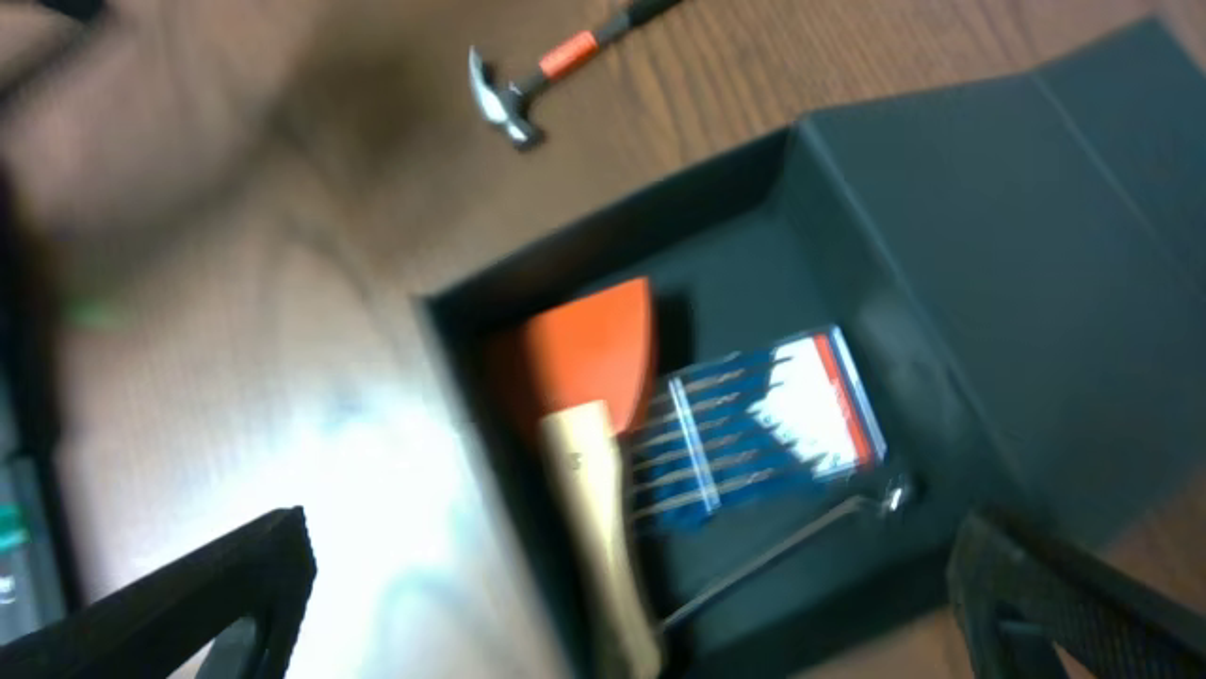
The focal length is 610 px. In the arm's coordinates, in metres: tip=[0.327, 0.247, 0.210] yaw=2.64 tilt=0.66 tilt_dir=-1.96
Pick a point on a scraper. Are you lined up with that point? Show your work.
Scraper: pixel (594, 349)
Where the gripper would land if lowered vertically: (635, 507)
Offset right in the picture: about -0.018 m
Offset up in the picture: about 0.073 m
Picture right, in the arm's axes = (cos(yaw), sin(yaw)) = (cos(2.64), sin(2.64)) = (-0.877, 0.481)
Picture up, in the arm's axes = (-sin(yaw), cos(yaw)) = (-0.481, -0.877)
Move = offset right * picture right + offset up * picture up = -0.018 * (-0.877, 0.481) + 0.073 * (-0.481, -0.877) = (-0.019, -0.073) m
Goal = tip + move = (0.327, 0.247) + (-0.019, -0.073) = (0.308, 0.174) m
Length of the move = sqrt((-0.019)^2 + (-0.073)^2) = 0.075 m
Lined up (within 0.02 m)? 0.075 >= 0.02, so no
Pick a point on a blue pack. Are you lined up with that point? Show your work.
Blue pack: pixel (773, 434)
Where the gripper would land if lowered vertically: (635, 507)
Offset right in the picture: about 0.068 m
Offset up in the picture: about 0.035 m
Picture right, in the arm's axes = (cos(yaw), sin(yaw)) = (cos(2.64), sin(2.64)) = (-0.877, 0.481)
Picture up, in the arm's axes = (-sin(yaw), cos(yaw)) = (-0.481, -0.877)
Move = offset right * picture right + offset up * picture up = 0.068 * (-0.877, 0.481) + 0.035 * (-0.481, -0.877) = (-0.076, 0.002) m
Goal = tip + move = (0.327, 0.247) + (-0.076, 0.002) = (0.251, 0.249) m
Length of the move = sqrt((-0.076)^2 + 0.002^2) = 0.076 m
Lined up (within 0.02 m)? 0.076 >= 0.02, so no
